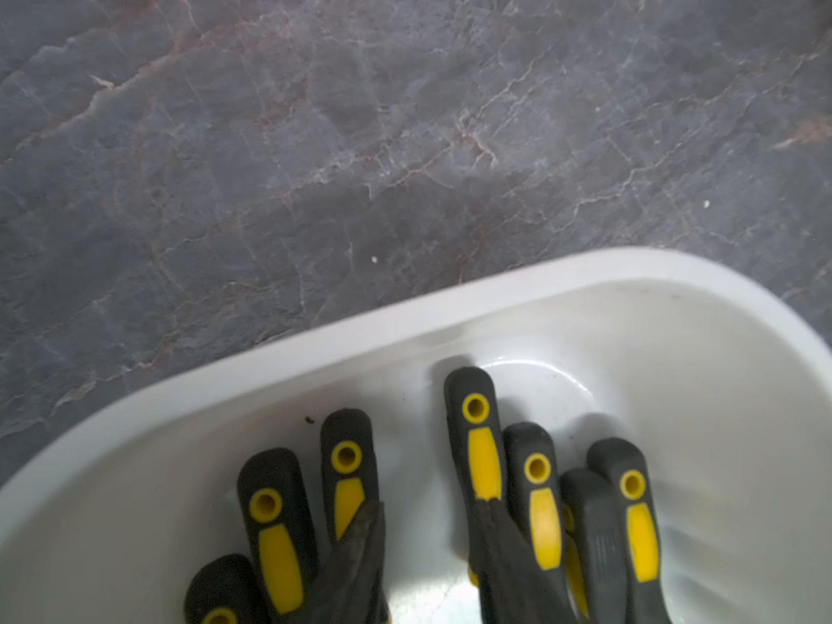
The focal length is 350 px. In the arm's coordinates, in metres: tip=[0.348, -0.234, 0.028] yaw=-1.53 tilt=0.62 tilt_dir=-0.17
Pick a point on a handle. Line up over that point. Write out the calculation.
Handle: at (270, 482)
Going straight down, the gripper lands at: (420, 489)
Offset right in the image ≈ -0.042 m
Offset up in the image ≈ 0.009 m
Image right, in the arm's axes = (cos(yaw), sin(yaw)) = (cos(-1.53), sin(-1.53)) = (0.041, -0.999)
Image up, in the arm's axes = (-sin(yaw), cos(yaw)) = (0.999, 0.041)
Move = offset right · image right + offset up · image up = -0.042 · (0.041, -0.999) + 0.009 · (0.999, 0.041) = (0.007, 0.042) m
Goal = tip + move = (0.348, -0.234) + (0.007, 0.042) = (0.355, -0.192) m
Length of the move = √(0.007² + 0.042²) = 0.043 m
Lined up to begin with (within 0.02 m)? 0.043 ≥ 0.02, so no
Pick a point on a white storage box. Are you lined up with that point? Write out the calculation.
White storage box: at (787, 505)
Going straight down, the gripper lands at: (420, 489)
Offset right in the image ≈ 0.081 m
Offset up in the image ≈ 0.007 m (as if seen from straight overhead; perspective puts the point's pixel below the landing spot)
Image right, in the arm's axes = (cos(yaw), sin(yaw)) = (cos(-1.53), sin(-1.53)) = (0.041, -0.999)
Image up, in the arm's axes = (-sin(yaw), cos(yaw)) = (0.999, 0.041)
Move = offset right · image right + offset up · image up = 0.081 · (0.041, -0.999) + 0.007 · (0.999, 0.041) = (0.010, -0.081) m
Goal = tip + move = (0.348, -0.234) + (0.010, -0.081) = (0.358, -0.315) m
Length of the move = √(0.010² + (-0.081)²) = 0.082 m
Lined up (within 0.02 m)? 0.082 ≥ 0.02, so no
